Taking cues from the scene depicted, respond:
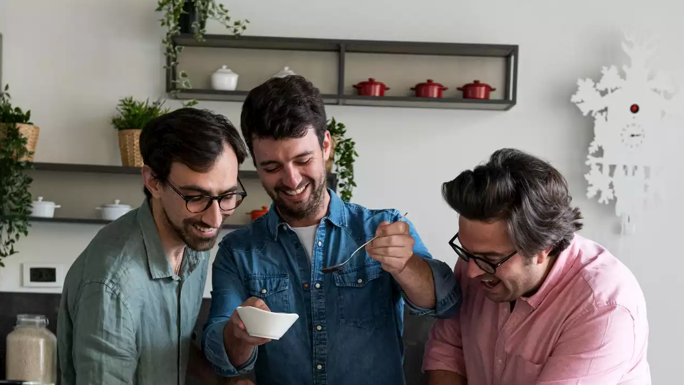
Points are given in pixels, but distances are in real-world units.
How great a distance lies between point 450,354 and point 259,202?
201 cm

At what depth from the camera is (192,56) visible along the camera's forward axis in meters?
3.48

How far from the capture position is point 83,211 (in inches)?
139

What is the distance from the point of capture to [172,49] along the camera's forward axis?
11.1ft

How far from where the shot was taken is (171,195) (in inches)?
59.2

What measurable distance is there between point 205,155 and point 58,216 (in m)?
2.39

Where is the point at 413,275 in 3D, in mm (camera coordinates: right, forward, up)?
(176, 1558, -203)

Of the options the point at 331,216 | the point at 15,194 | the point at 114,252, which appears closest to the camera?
the point at 114,252

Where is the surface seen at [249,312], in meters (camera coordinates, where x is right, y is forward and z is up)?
(-0.19, 1.31, -0.25)

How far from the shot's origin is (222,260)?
68.8 inches

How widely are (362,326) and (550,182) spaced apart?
61 cm

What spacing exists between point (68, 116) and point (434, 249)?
217 centimetres

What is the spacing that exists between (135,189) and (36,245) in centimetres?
64

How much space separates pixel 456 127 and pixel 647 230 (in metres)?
1.20

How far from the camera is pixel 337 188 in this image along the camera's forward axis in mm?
3439

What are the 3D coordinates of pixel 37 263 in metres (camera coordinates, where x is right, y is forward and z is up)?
(-1.70, 3.55, -0.39)

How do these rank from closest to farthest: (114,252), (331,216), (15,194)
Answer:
1. (114,252)
2. (331,216)
3. (15,194)

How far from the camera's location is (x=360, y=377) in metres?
1.67

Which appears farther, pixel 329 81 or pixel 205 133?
pixel 329 81

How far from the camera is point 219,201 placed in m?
1.50

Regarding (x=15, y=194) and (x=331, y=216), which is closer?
(x=331, y=216)

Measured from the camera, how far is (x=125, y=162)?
3.37m

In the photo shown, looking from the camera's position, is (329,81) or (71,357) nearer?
(71,357)
